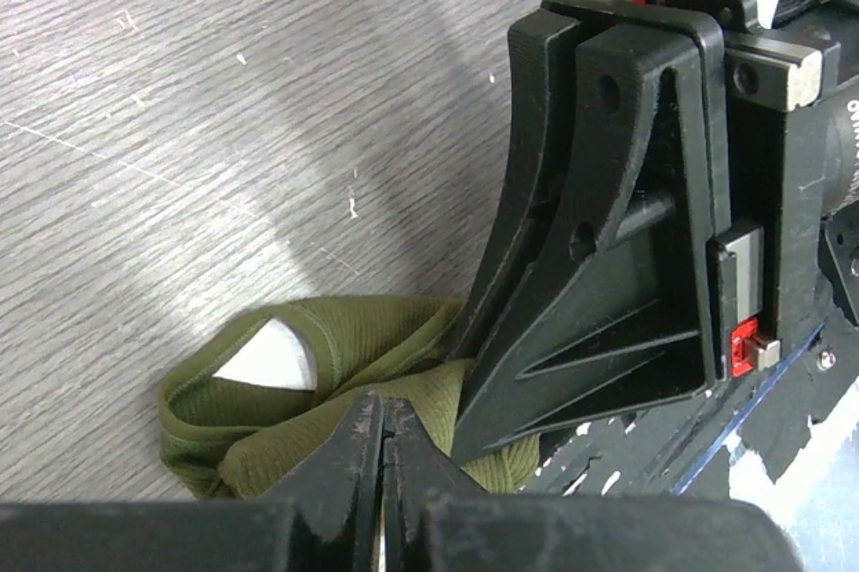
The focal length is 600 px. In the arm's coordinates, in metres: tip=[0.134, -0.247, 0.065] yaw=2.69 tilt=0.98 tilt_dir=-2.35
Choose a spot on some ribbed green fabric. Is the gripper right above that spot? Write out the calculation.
Ribbed green fabric: at (241, 427)
Where the gripper would land: (315, 394)
Offset right in the image: about -0.025 m
Offset up in the image: about -0.009 m
Image right, in the arm's axes = (cos(yaw), sin(yaw)) = (cos(2.69), sin(2.69)) = (-0.900, 0.436)
Image up, in the arm's axes = (-sin(yaw), cos(yaw)) = (-0.436, -0.900)
Move = offset right * image right + offset up * image up = -0.025 * (-0.900, 0.436) + (-0.009) * (-0.436, -0.900) = (0.026, -0.003) m
Goal = tip + move = (0.134, -0.247) + (0.026, -0.003) = (0.160, -0.250) m
Distance to move = sqrt(0.026^2 + (-0.003)^2) = 0.026 m
Lined up (within 0.02 m)? 0.026 >= 0.02, so no
